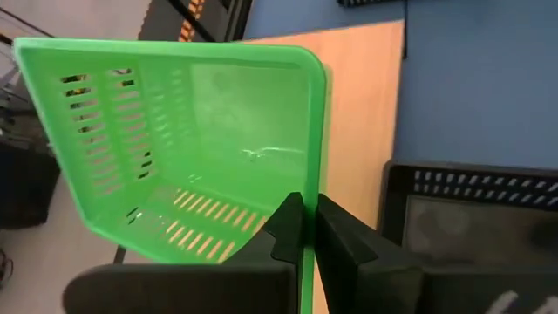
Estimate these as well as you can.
Give me the depth of the green basket near [188, 153]. Use cm. -> Depth: 20.7 cm.
Measure the green basket near [188, 153] to the surface at [248, 196], straight line. Use cm. -> Close to 5.7 cm.
What is the distance between the camera and the surface at [248, 196] (cm)? -> Around 19.0 cm.
I'm checking: the surface at [488, 133] further than 50 cm from the camera? -> no
What's the camera's distance to the surface at [268, 200] (cm)? -> Estimated at 18.3 cm.
I'd like to know which is nearer the camera: the surface at [516, 83] or the surface at [171, 70]. -> It's the surface at [171, 70].
